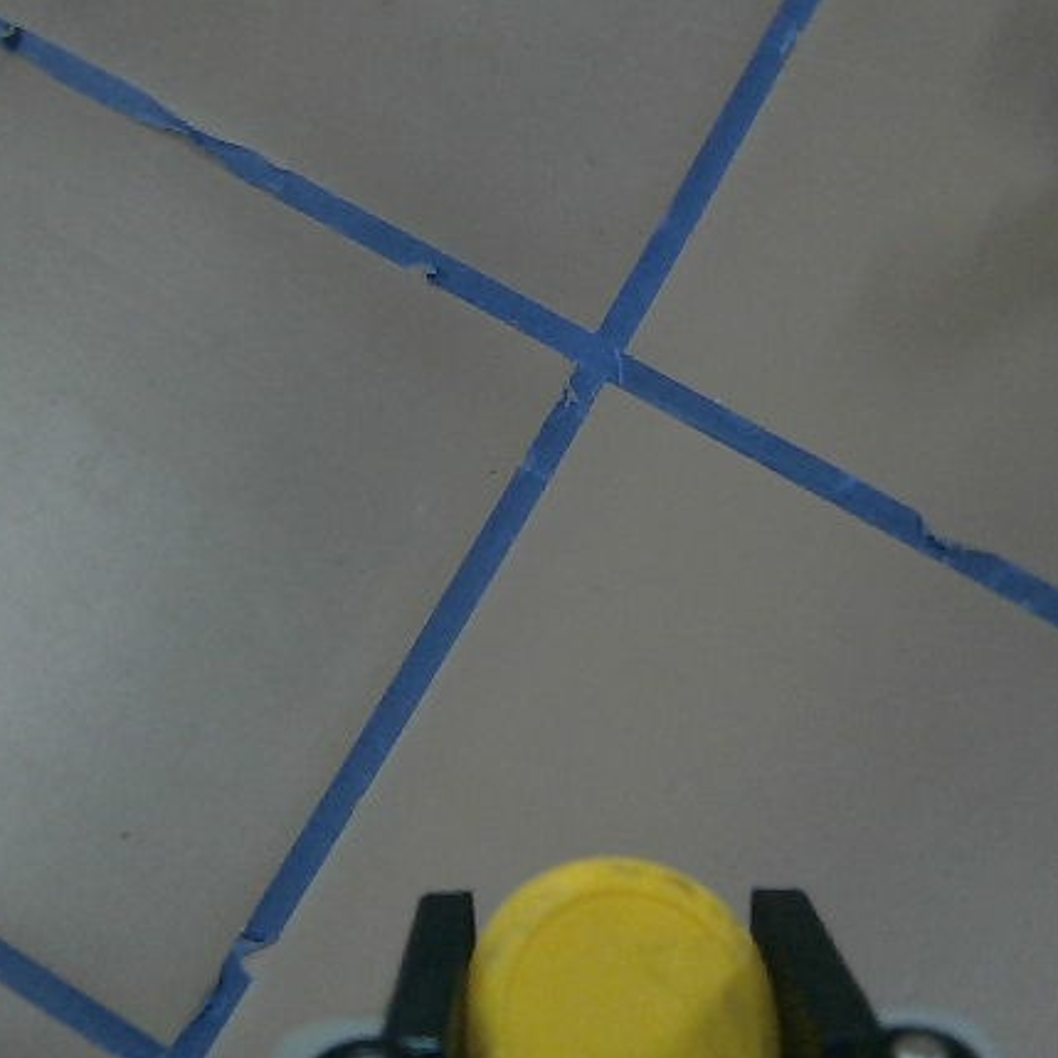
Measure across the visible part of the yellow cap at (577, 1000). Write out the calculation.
Physical span ≈ 3.6 cm
Endpoints: (469, 1000), (770, 1000)
Span in pixels = 770 − 469 = 301 px
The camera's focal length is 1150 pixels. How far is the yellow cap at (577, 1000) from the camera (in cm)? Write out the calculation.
Distance from the camera = focal length × physical span ÷ span in pixels = 1150 × 3.6 ÷ 301 = 13.8 cm
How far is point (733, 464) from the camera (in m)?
0.338
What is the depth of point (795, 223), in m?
0.345
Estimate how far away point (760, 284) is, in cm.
34.4
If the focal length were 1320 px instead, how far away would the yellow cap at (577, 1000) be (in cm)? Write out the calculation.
Distance from the camera = focal length × physical span ÷ span in pixels = 1320 × 3.6 ÷ 301 = 15.8 cm
